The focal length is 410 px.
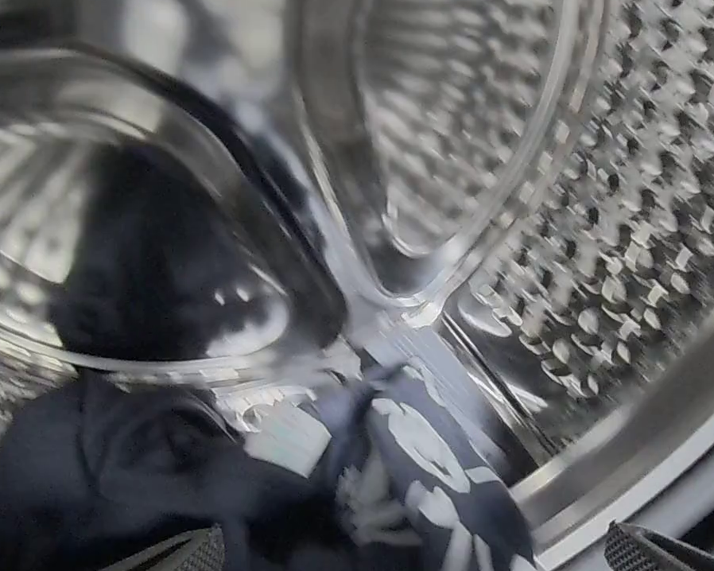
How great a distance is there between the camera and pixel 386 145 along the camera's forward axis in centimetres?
25.4

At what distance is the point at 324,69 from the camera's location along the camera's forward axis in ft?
0.68

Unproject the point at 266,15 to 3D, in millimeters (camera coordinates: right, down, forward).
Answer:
(-45, -129, 179)

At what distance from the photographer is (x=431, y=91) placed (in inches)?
9.64

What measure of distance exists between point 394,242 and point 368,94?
0.11m

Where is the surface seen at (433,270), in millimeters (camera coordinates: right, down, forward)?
(60, -12, 325)

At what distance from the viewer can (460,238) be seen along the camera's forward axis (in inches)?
12.48

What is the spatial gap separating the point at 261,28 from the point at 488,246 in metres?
0.22

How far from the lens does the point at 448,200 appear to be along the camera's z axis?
0.30 meters

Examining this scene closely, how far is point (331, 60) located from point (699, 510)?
35.8 centimetres

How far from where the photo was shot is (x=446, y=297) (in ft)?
1.08

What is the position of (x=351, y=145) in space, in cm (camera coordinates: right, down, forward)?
(-0.4, -8.3, 24.3)

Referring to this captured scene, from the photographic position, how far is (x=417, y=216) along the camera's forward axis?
0.30m

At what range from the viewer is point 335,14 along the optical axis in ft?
0.62

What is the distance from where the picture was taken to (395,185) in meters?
0.28
